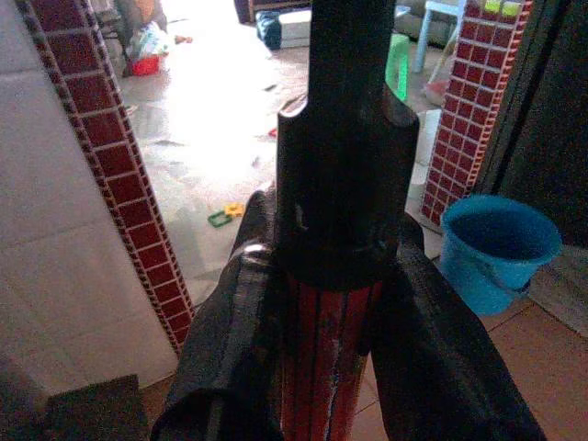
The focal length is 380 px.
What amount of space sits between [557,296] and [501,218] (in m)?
0.283

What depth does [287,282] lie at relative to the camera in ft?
0.229

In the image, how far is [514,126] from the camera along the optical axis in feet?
3.345

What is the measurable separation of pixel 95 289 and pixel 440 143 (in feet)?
3.344

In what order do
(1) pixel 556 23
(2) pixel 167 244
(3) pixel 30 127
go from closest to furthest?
1. (3) pixel 30 127
2. (2) pixel 167 244
3. (1) pixel 556 23

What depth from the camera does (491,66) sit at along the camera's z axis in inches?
37.11

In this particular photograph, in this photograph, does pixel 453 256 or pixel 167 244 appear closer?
pixel 167 244

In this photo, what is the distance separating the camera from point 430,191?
1275 mm

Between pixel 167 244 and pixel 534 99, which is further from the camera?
pixel 534 99

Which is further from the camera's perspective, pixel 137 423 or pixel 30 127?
pixel 137 423

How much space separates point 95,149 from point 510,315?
105.9cm

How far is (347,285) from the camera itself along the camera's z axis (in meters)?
0.066

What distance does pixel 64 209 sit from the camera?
557 mm

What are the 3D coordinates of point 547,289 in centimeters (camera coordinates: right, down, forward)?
(72.3, 19.9, 108.1)

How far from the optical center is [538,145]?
1.046m

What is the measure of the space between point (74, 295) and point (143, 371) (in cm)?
30.3

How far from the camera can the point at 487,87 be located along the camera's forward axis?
3.183 feet

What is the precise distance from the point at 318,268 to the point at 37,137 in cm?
55.5

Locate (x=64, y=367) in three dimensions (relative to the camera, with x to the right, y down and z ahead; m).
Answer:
(-0.468, 0.296, 0.755)

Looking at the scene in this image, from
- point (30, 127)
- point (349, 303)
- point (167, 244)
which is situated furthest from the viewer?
point (167, 244)

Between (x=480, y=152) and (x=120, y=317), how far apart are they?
99.9 centimetres

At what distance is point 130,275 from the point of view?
0.682m

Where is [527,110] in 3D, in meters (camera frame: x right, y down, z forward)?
(0.618, -0.296, 1.000)
